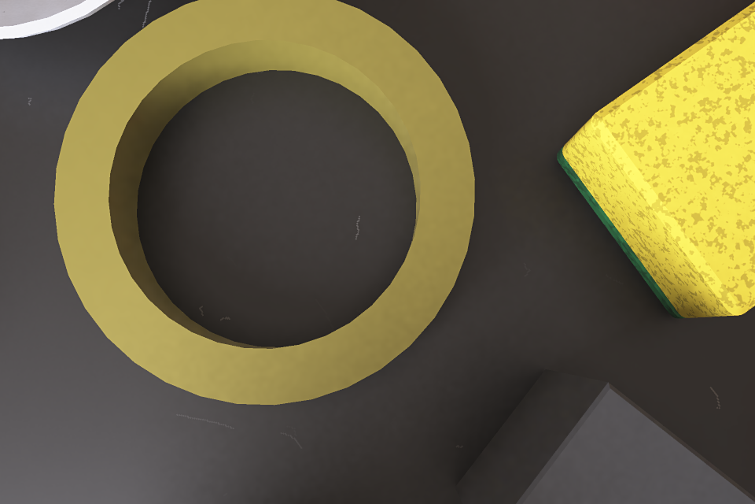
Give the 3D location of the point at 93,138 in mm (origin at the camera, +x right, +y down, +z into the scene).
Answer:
(-70, -28, 208)

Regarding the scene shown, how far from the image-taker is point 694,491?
0.160m

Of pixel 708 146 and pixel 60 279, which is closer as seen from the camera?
pixel 708 146

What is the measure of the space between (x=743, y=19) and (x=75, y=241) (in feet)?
0.541

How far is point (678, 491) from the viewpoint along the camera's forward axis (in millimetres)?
160

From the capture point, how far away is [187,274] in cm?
22.9

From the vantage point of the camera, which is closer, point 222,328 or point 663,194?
point 663,194

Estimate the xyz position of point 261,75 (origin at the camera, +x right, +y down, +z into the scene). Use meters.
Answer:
(-0.032, -0.049, 0.234)

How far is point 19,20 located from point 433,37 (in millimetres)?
109

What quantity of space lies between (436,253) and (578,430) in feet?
0.196

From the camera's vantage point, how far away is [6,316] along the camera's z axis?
22.8cm

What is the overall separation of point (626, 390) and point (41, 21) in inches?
6.86

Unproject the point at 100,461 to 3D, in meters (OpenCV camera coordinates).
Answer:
(-0.073, 0.055, 0.224)

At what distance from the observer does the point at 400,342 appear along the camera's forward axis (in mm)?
203

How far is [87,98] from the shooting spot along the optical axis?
0.686ft

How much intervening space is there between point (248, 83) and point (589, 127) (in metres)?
0.094

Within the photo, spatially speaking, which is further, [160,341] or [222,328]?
[222,328]

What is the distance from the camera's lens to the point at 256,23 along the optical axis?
0.211 meters

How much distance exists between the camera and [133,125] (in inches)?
8.38

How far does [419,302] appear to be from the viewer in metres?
0.204

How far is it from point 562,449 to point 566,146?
0.286ft
